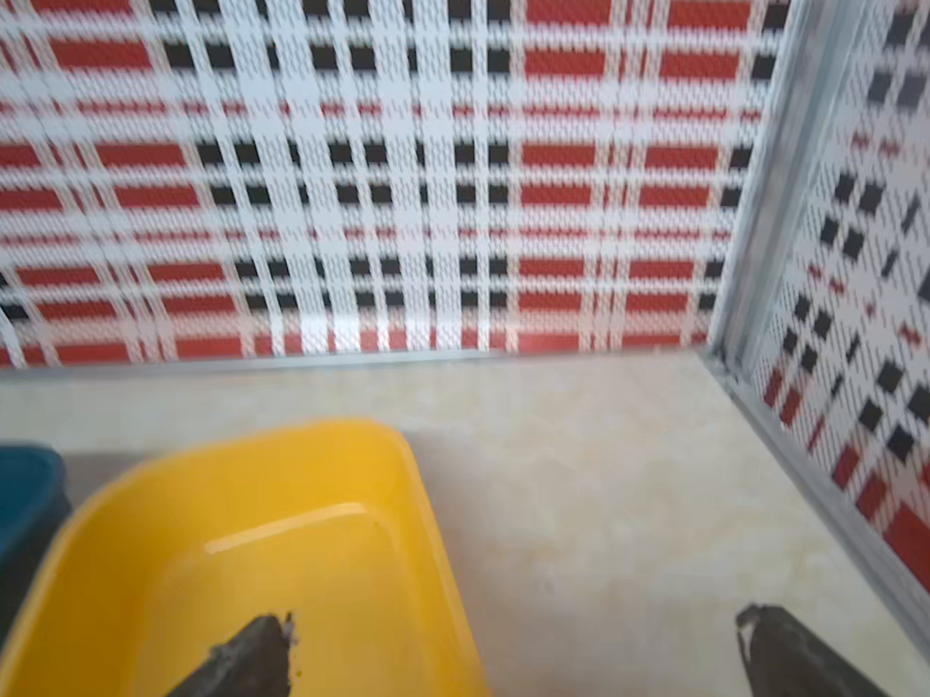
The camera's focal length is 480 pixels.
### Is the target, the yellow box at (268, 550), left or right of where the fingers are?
left

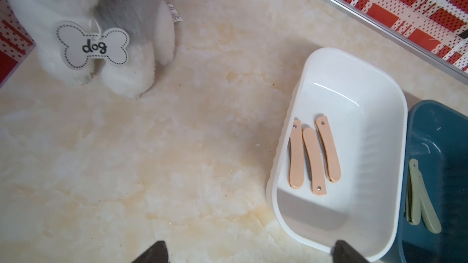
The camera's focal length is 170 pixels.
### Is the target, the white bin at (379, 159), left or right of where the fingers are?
right

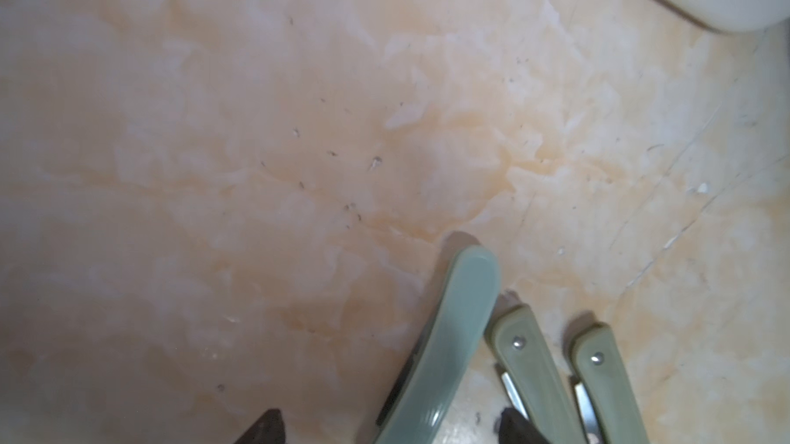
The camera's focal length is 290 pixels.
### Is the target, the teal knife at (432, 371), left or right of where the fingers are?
right

